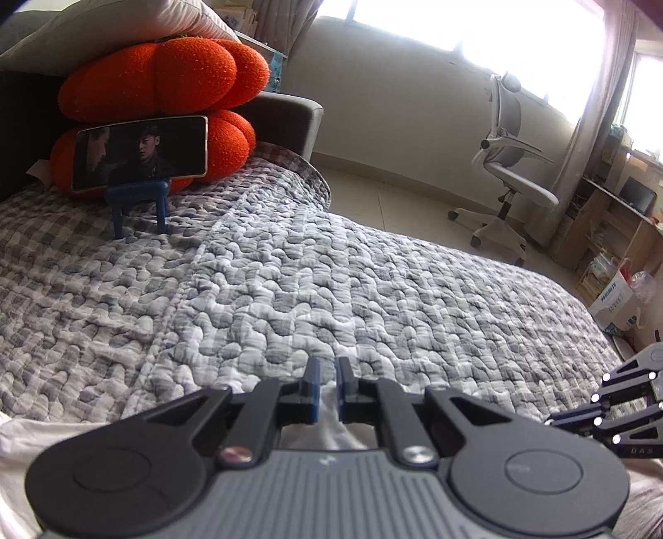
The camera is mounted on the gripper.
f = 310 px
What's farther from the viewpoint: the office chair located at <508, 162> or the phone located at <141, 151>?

The office chair

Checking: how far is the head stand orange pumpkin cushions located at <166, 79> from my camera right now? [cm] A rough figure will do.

29 centimeters

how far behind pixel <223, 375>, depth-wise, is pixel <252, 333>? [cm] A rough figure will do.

3 centimeters

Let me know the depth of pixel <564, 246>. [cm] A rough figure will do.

183 centimeters

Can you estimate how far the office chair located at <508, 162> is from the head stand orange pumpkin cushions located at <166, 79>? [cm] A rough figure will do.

198 centimeters

